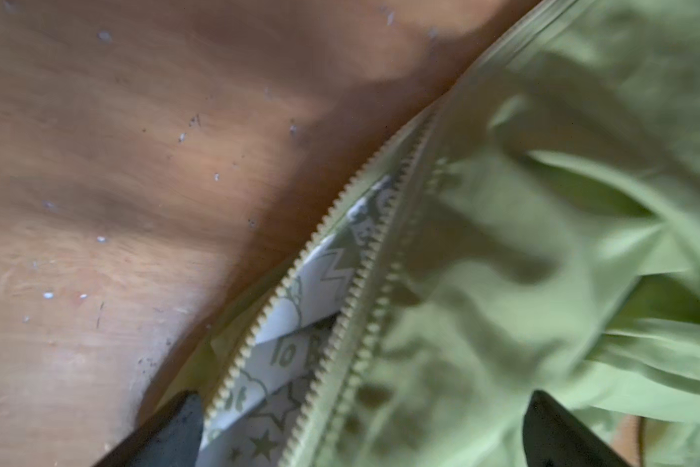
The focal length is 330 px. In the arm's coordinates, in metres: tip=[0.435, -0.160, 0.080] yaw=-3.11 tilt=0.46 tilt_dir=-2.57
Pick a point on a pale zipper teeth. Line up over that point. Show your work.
Pale zipper teeth: pixel (249, 339)
Where the gripper would land: (324, 358)
Gap right in the picture ~ -0.024 m
Gap up in the picture ~ 0.004 m
Picture right, in the arm's axes = (cos(yaw), sin(yaw)) = (cos(-3.11), sin(-3.11)) = (-1.000, -0.032)
Picture up, in the arm's axes = (-sin(yaw), cos(yaw)) = (0.032, -1.000)
Move = gap right * picture right + gap up * picture up = -0.024 * (-1.000, -0.032) + 0.004 * (0.032, -1.000) = (0.024, -0.003) m
Target = tip + move = (0.435, -0.160) + (0.024, -0.003) = (0.459, -0.163) m
Length of the move = sqrt(0.024**2 + (-0.003)**2) = 0.024 m
Lined up already (within 0.02 m)? 0.024 >= 0.02, so no
